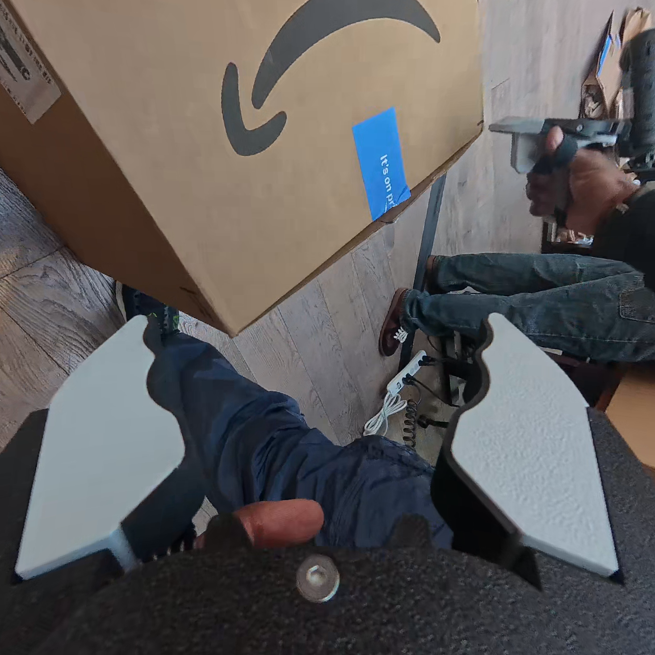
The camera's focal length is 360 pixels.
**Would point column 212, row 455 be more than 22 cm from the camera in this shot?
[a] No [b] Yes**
b

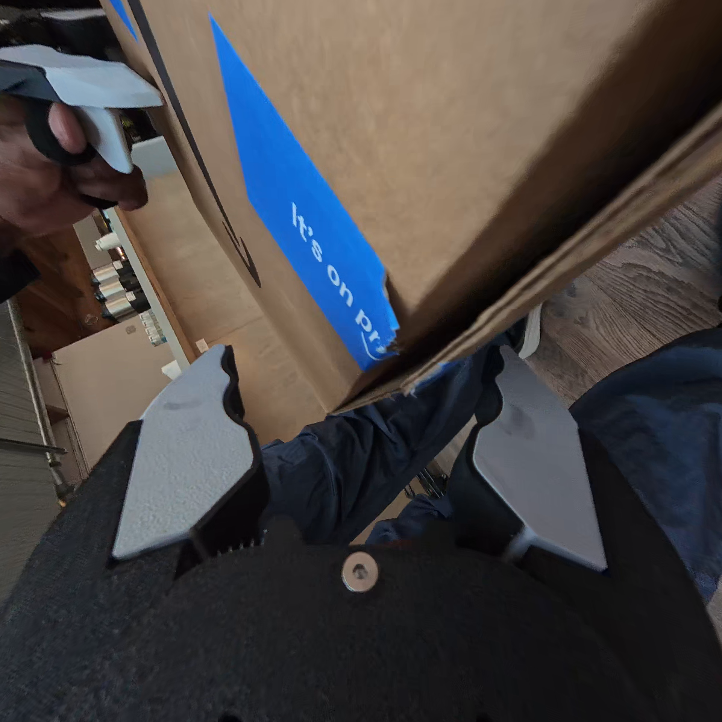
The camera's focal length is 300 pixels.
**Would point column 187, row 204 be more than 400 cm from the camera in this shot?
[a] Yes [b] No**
b

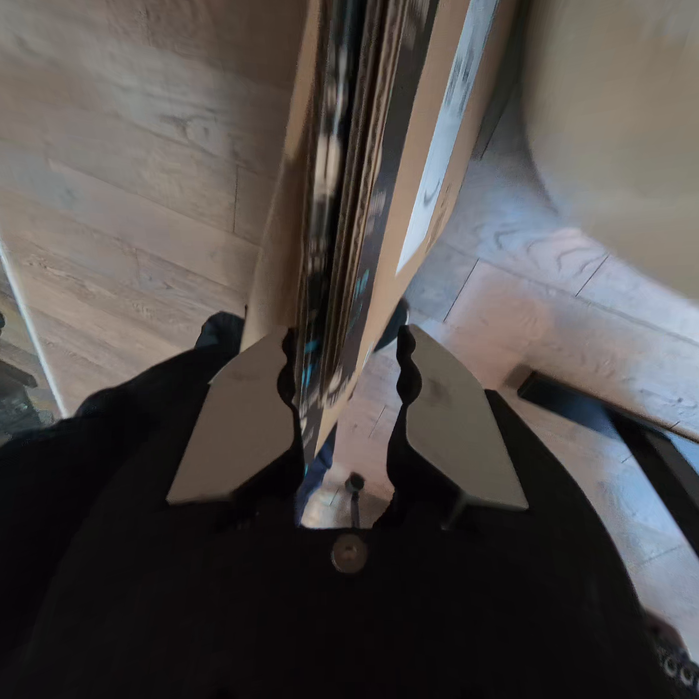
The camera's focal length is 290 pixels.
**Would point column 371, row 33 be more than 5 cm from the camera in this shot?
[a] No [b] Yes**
b

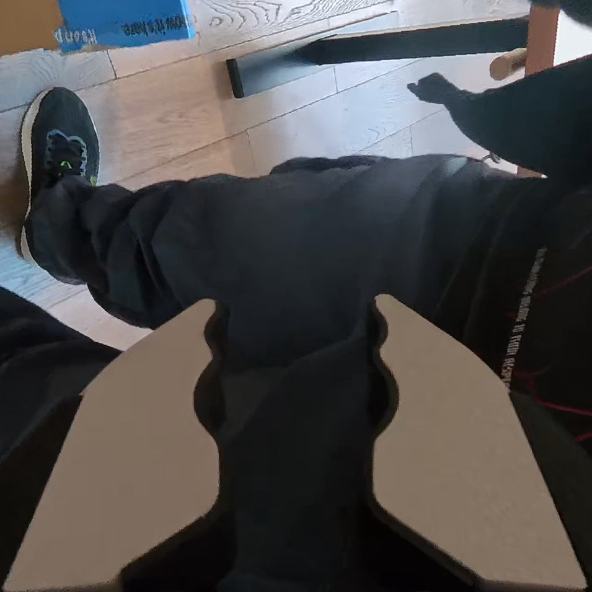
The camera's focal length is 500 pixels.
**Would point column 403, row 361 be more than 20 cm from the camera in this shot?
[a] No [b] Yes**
a

